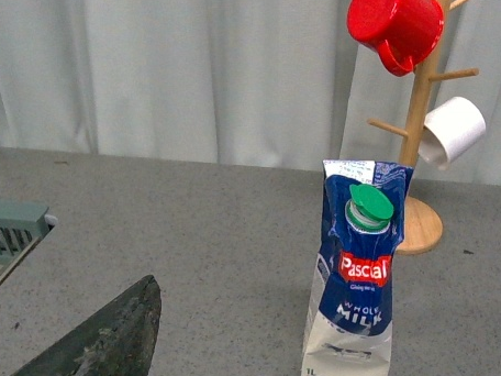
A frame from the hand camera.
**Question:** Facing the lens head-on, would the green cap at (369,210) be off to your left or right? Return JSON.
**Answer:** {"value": "left"}

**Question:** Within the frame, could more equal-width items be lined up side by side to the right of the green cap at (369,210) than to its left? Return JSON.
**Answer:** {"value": "no"}

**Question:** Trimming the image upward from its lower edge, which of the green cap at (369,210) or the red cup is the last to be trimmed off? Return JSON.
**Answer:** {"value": "the red cup"}

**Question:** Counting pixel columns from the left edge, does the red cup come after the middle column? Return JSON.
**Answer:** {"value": "yes"}

